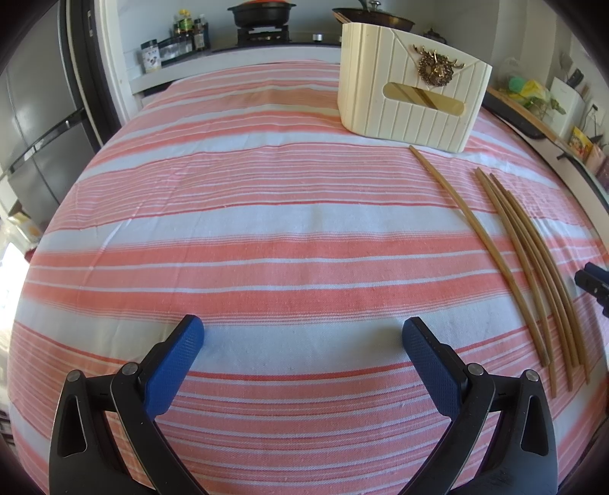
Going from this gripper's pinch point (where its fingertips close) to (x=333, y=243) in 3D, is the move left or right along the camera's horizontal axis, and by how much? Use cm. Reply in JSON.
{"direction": "right", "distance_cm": 1.9}

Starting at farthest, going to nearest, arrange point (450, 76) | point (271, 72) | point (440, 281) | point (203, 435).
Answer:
point (271, 72) → point (450, 76) → point (440, 281) → point (203, 435)

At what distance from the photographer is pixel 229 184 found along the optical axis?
170 millimetres

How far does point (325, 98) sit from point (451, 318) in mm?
322

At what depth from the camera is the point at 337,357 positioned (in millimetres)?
101

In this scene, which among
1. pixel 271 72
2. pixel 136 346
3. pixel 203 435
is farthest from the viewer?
pixel 271 72

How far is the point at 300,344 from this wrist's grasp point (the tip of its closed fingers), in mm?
28

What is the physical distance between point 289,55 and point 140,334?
2.205 ft

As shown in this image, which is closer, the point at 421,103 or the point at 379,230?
the point at 379,230

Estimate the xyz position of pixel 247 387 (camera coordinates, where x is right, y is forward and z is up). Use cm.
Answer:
(-2.5, 9.1, -6.1)

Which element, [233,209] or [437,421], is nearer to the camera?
[437,421]

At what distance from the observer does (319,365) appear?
0.323 feet

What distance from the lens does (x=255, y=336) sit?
4.16 inches

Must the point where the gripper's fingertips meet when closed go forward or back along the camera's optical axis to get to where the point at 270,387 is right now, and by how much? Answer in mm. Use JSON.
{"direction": "back", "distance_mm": 39}

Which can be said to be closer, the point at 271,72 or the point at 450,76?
the point at 450,76

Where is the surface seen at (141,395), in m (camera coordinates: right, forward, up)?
(-0.052, 0.052, -0.046)

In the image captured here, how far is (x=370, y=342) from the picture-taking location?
0.343ft

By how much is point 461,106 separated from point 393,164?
4.58 inches

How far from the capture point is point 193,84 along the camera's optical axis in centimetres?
39.4

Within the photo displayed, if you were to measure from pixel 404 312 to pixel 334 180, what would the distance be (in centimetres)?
11.0

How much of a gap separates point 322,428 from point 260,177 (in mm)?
168

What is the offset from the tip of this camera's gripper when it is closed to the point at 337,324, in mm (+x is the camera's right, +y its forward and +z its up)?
(17, -20, 0)

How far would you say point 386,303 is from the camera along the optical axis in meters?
0.117

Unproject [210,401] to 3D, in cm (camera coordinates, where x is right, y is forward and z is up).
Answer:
(-4.2, 8.5, -6.8)

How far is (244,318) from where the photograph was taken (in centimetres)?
11.1

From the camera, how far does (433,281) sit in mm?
124

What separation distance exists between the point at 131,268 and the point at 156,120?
11.06 inches
